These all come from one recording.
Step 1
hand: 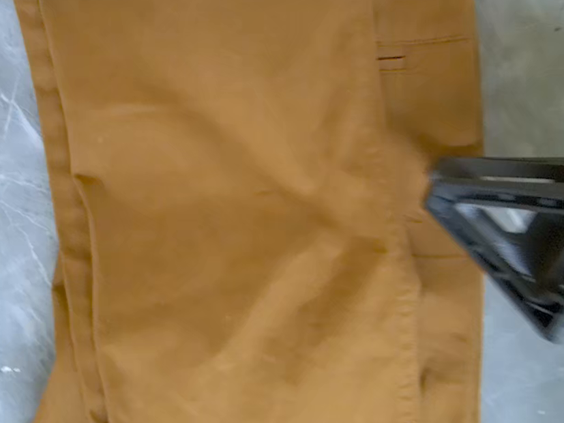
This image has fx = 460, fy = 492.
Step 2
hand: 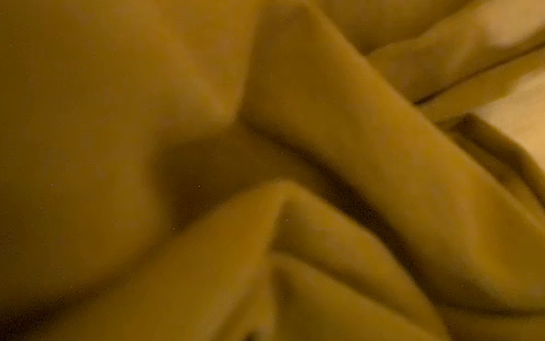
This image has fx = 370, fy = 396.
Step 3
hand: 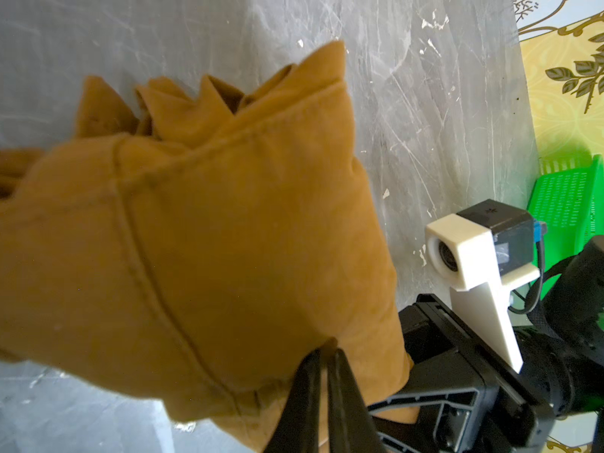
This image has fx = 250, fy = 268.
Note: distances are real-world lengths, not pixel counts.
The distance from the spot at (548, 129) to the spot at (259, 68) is 0.666 m.
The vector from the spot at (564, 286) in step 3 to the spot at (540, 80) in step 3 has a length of 0.510 m.
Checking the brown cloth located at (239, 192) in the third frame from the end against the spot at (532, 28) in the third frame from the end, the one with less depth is the brown cloth located at (239, 192) in the third frame from the end.
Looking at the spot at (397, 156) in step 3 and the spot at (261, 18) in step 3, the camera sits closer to the spot at (261, 18) in step 3.
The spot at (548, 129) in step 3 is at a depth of 0.503 m.
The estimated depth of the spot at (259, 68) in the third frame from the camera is 0.157 m.
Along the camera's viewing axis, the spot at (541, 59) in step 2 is 0.079 m out.
